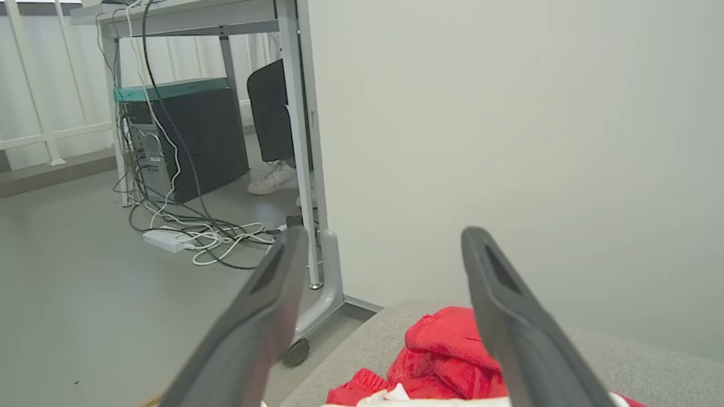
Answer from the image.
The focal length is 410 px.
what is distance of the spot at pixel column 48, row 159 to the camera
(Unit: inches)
95.5 inches
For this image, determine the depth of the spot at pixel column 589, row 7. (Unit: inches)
20.3 inches
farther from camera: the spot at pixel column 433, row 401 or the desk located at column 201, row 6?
the desk located at column 201, row 6
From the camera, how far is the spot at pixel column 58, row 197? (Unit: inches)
87.6 inches
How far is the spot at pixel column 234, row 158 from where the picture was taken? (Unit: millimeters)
2120 millimeters
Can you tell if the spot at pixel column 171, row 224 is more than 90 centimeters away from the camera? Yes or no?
yes
